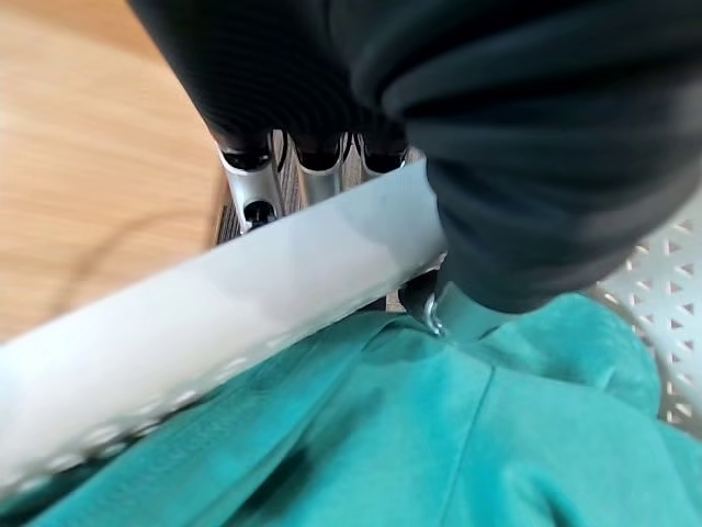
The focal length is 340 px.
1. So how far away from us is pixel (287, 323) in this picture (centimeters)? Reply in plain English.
The camera sees pixel (287, 323) at a depth of 8.4cm.
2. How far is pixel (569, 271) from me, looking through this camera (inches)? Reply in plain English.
Measured from the camera, pixel (569, 271) is 2.7in away.
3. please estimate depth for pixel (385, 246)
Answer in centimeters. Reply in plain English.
From where the picture was taken, pixel (385, 246) is about 8.7cm away.
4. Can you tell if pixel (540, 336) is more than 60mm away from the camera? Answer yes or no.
yes
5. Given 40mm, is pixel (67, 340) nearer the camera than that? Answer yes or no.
no
